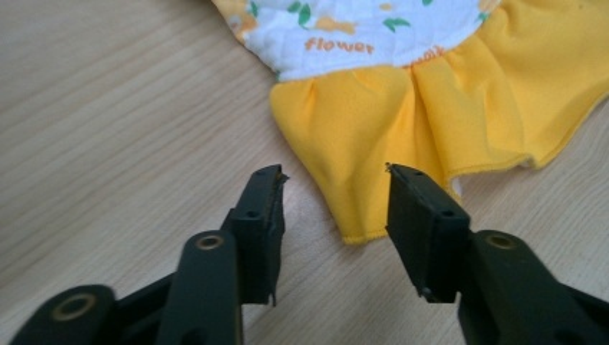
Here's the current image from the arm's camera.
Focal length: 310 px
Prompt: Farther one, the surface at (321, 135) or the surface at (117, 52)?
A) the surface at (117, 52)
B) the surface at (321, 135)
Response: A)

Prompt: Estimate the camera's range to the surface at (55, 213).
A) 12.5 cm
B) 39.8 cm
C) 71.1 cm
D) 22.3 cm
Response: A)

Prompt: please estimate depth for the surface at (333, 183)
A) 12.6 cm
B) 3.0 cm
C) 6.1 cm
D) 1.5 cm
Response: A)

